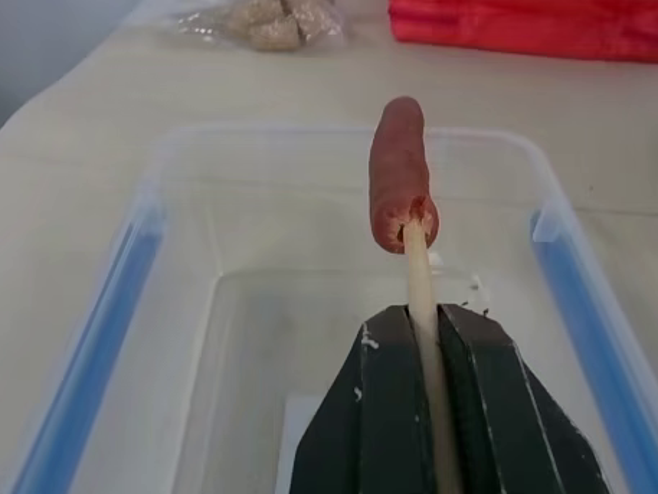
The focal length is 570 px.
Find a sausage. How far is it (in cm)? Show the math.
Position in the image: (400, 173)
Edges: (369, 179), (427, 170)
Span in the image = sqrt((427 - 369)^2 + (179 - 170)^2) = 59 px
Actual span ≈ 1.4 cm
Depth = focal length * actual span / span in the image = 570 * 1.4 / 59 = 13.5 cm
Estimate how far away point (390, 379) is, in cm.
7.0
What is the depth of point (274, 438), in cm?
19.5
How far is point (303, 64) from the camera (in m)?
0.411
